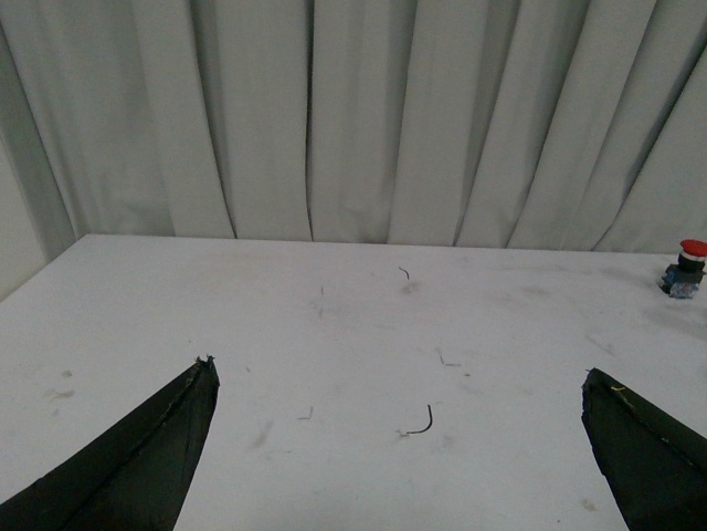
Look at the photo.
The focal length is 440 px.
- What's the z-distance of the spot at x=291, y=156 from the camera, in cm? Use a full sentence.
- The spot at x=291, y=156 has a depth from the camera of 61.0 cm.
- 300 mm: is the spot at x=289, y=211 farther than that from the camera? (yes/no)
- Yes.
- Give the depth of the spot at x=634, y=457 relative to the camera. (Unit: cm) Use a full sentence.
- The distance between the lens and the spot at x=634, y=457 is 8.3 cm.
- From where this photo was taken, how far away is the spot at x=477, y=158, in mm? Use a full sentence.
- The spot at x=477, y=158 lies at roughly 616 mm from the camera.
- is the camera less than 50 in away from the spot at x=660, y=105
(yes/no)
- Yes.
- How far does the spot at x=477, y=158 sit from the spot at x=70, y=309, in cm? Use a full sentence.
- The vector from the spot at x=70, y=309 to the spot at x=477, y=158 has a length of 56.9 cm.
